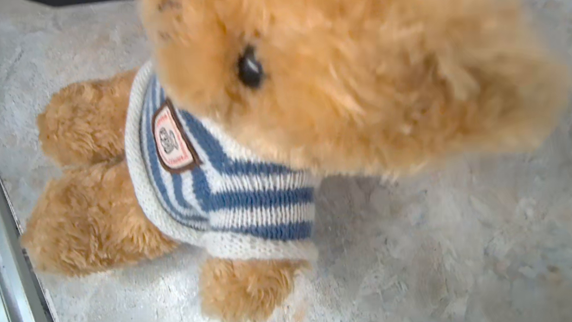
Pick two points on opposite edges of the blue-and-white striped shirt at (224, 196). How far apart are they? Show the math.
True size ≈ 12.2 cm
Endpoints: (125, 127), (314, 258)
Size in the image = sqrt((314 - 125)^2 + (258 - 127)^2) = 230 px
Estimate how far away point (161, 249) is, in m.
0.224
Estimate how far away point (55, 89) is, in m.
0.353
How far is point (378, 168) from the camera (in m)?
0.107
